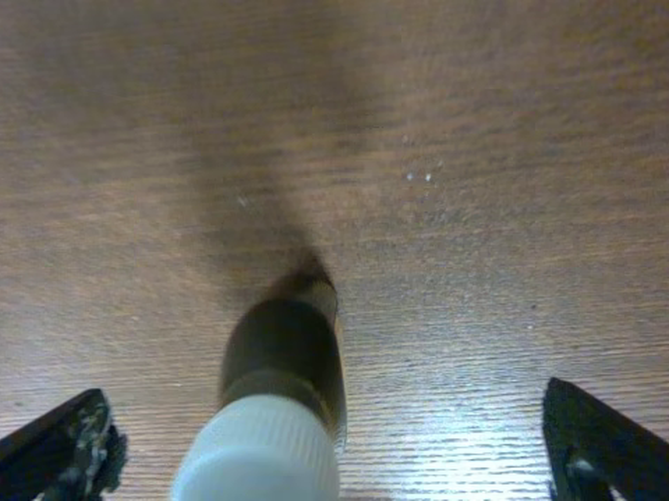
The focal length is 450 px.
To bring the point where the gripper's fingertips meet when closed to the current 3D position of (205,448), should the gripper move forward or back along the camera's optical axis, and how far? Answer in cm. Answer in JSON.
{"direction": "back", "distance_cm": 1.8}

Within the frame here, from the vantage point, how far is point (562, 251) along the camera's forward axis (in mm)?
178

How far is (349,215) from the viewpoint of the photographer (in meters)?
0.177

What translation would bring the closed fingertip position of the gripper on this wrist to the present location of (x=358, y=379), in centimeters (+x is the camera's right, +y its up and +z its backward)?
(1.5, -1.8, -9.0)

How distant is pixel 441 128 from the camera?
17.3 cm

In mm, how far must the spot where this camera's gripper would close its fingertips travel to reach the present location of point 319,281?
88

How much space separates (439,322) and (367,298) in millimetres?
30

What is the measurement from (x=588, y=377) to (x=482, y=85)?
0.121m

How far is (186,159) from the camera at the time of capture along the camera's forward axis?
6.92 inches

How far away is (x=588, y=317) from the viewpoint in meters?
0.181

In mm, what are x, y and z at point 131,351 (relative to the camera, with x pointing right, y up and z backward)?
(-86, -43, -185)

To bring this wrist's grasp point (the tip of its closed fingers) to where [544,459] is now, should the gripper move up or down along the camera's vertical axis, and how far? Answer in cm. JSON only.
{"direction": "down", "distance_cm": 5.1}

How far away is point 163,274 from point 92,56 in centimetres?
9.1

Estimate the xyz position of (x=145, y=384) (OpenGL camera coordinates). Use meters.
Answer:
(-0.080, -0.057, -0.187)

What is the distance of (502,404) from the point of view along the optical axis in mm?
185

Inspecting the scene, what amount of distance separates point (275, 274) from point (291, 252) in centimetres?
1.1

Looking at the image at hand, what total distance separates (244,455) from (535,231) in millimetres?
144

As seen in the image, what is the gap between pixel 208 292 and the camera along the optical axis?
0.182m

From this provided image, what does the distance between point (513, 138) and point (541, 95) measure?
18mm

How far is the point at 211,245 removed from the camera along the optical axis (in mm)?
180

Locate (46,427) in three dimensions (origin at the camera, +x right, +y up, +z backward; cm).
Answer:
(-4.8, -3.0, -7.2)

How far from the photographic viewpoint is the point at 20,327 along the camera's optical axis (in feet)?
0.607
